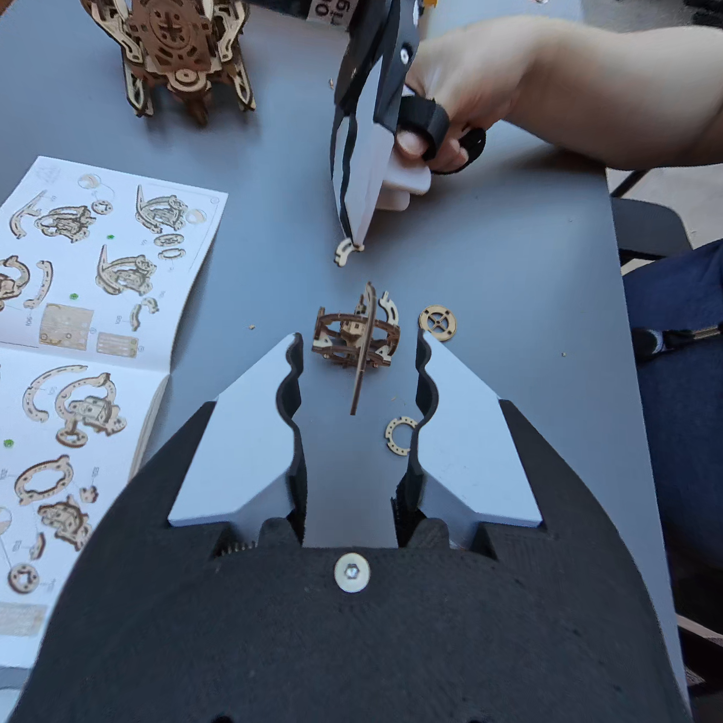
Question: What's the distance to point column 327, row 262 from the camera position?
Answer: Close to 23.9cm.

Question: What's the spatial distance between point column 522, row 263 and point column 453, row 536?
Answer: My estimate is 26.2cm.

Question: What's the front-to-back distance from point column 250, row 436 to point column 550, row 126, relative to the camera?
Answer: About 19.0cm further away.

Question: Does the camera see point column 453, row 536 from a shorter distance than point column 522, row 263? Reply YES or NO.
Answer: YES.

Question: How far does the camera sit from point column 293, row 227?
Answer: Close to 24.3cm.

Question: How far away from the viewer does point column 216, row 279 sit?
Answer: 22.2cm, roughly.

